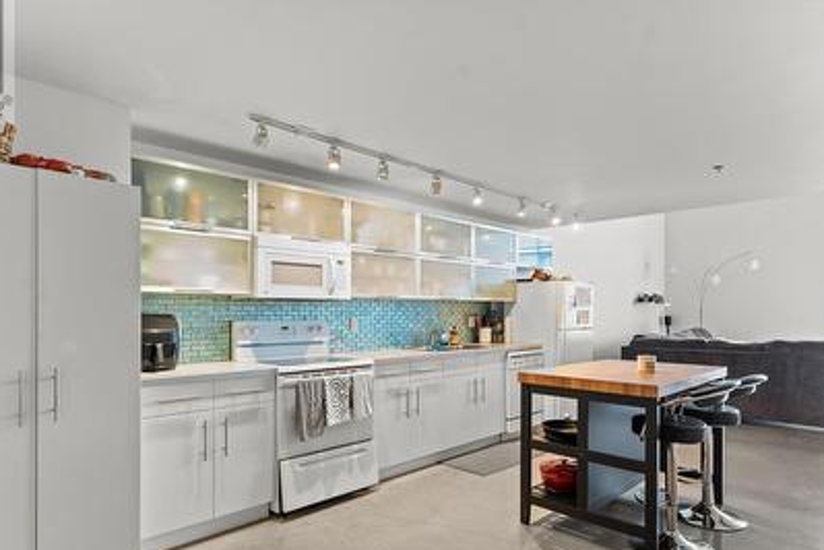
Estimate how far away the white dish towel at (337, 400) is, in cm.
364.9
